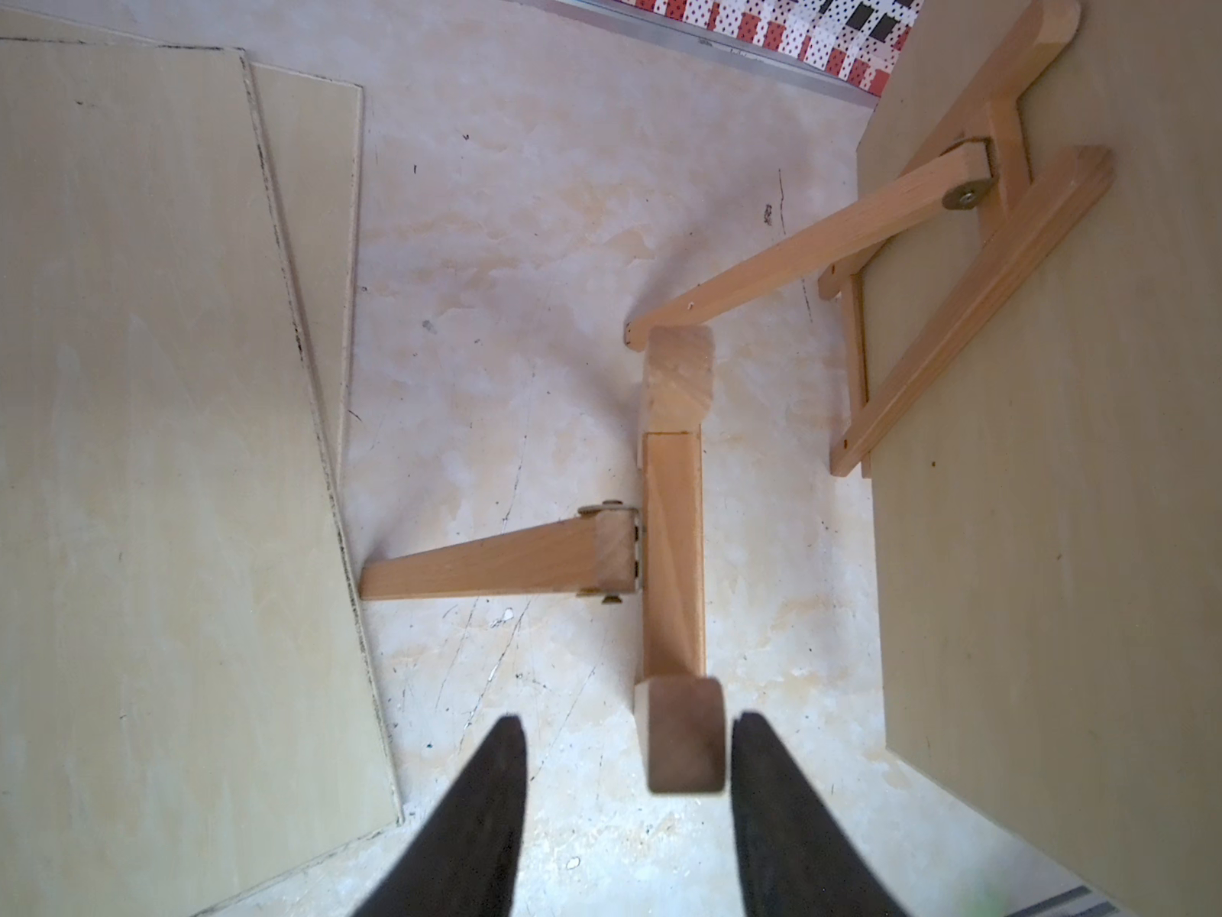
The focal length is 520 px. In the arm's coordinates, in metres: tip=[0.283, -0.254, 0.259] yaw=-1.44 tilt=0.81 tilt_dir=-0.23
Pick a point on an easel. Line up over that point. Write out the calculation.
Easel: at (966, 170)
Where the gripper would land: (626, 744)
Error right in the picture ≈ 0.172 m
Error up in the picture ≈ 0.198 m
Picture right, in the arm's axes = (cos(yaw), sin(yaw)) = (cos(-1.44), sin(-1.44)) = (0.130, -0.991)
Picture up, in the arm's axes = (-sin(yaw), cos(yaw)) = (0.991, 0.130)
Move = error right × picture right + error up × picture up = 0.172 × (0.130, -0.991) + 0.198 × (0.991, 0.130) = (0.219, -0.145) m
New position = tip + move = (0.283, -0.254) + (0.219, -0.145) = (0.502, -0.399) m
Length of the move = √(0.219² + (-0.145)²) = 0.263 m
Lined up to begin with (within 0.02 m)? 0.263 ≥ 0.02, so no
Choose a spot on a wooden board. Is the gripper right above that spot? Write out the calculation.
Wooden board: at (137, 750)
Where the gripper would land: (626, 744)
Error right in the picture ≈ -0.165 m
Error up in the picture ≈ -0.037 m
Picture right, in the arm's axes = (cos(yaw), sin(yaw)) = (cos(-1.44), sin(-1.44)) = (0.130, -0.991)
Picture up, in the arm's axes = (-sin(yaw), cos(yaw)) = (0.991, 0.130)
Move = error right × picture right + error up × picture up = -0.165 × (0.130, -0.991) + (-0.037) × (0.991, 0.130) = (-0.058, 0.159) m
New position = tip + move = (0.283, -0.254) + (-0.058, 0.159) = (0.225, -0.095) m
Length of the move = √((-0.058)² + 0.159²) = 0.169 m
Lined up (within 0.02 m)? 0.169 ≥ 0.02, so no
